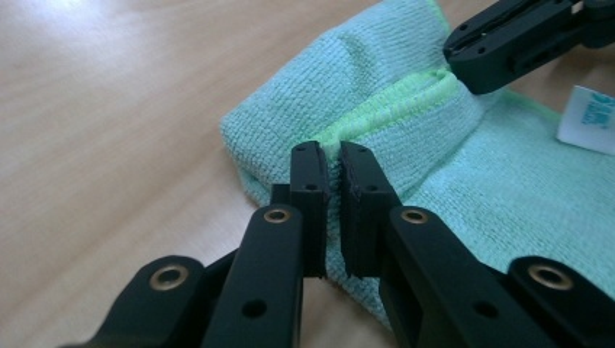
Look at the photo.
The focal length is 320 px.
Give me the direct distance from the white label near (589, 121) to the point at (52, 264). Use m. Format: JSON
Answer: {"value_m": 0.205}
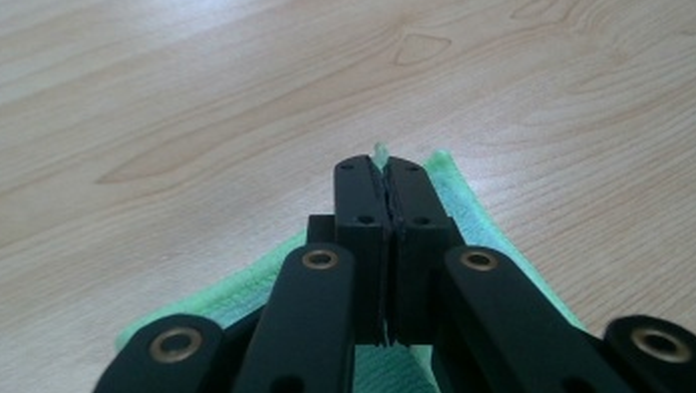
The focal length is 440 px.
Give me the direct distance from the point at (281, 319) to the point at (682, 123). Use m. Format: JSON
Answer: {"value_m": 0.215}
